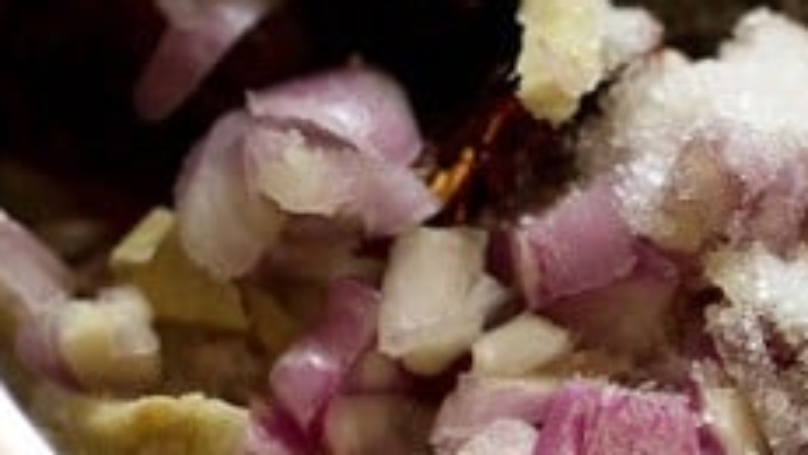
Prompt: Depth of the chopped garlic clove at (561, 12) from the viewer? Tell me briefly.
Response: It's roughly 9.5 inches from the lens.

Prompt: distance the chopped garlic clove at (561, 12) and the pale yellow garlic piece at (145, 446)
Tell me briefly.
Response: Just about 1.4 inches.

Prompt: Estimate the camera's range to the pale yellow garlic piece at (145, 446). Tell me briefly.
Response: The pale yellow garlic piece at (145, 446) sits about 9.0 inches away.

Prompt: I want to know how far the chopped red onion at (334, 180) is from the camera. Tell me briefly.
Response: Looks like 9.4 inches.

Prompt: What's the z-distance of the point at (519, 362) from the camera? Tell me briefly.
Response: It's roughly 9.2 inches from the lens.

